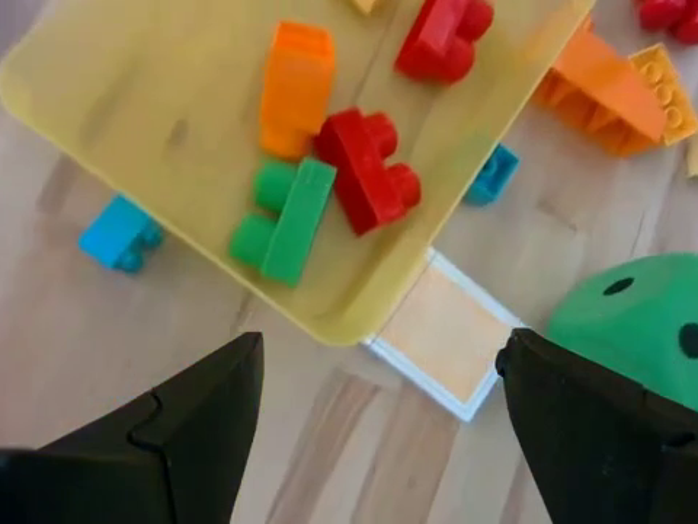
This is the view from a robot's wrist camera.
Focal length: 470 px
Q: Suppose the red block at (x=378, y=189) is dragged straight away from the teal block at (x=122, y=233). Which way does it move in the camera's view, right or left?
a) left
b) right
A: b
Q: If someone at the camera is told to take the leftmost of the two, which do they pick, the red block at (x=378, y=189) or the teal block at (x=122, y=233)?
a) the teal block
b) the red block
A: a
